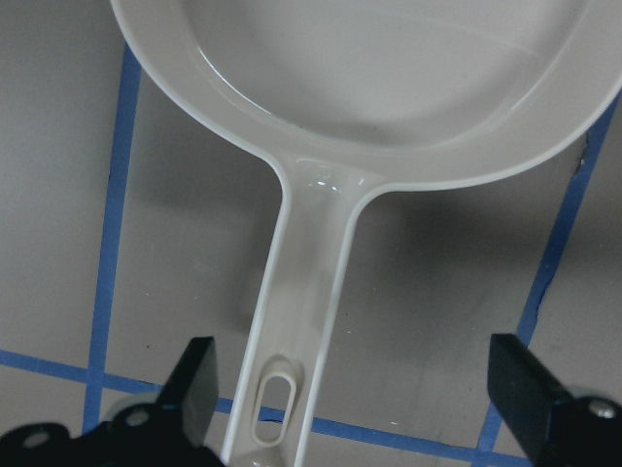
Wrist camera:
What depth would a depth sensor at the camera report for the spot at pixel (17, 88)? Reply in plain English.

Seen from the camera, the spot at pixel (17, 88) lies at a depth of 231 millimetres.

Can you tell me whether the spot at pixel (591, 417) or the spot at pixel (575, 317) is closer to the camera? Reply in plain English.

From the camera's viewpoint, the closer of the spot at pixel (591, 417) and the spot at pixel (575, 317) is the spot at pixel (591, 417).

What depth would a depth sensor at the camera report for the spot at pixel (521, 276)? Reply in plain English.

Seen from the camera, the spot at pixel (521, 276) lies at a depth of 250 millimetres.

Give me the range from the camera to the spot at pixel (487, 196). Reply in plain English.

From where the picture was taken, the spot at pixel (487, 196) is about 240 millimetres away.

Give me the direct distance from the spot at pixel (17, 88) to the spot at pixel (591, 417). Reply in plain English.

The segment joining the spot at pixel (17, 88) and the spot at pixel (591, 417) has a length of 275 millimetres.

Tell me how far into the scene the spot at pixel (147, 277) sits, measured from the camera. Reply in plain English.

Relative to the camera, the spot at pixel (147, 277) sits at a depth of 253 millimetres.

